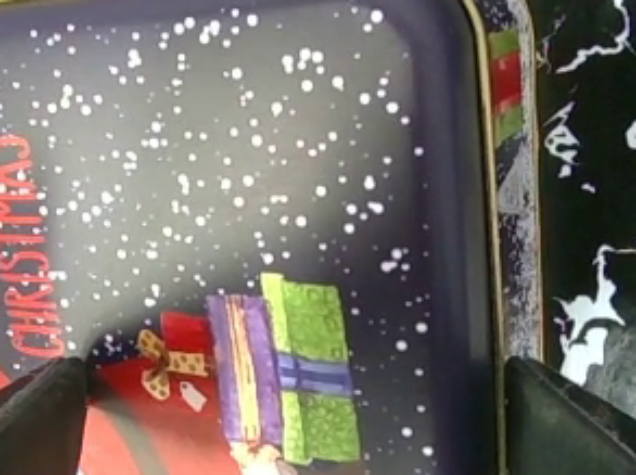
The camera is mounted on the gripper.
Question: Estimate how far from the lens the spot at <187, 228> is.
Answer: 13.2 centimetres or so.

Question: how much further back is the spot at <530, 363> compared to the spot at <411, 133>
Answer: My estimate is 2.4 centimetres.

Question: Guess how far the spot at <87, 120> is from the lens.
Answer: Looks like 13.5 centimetres.

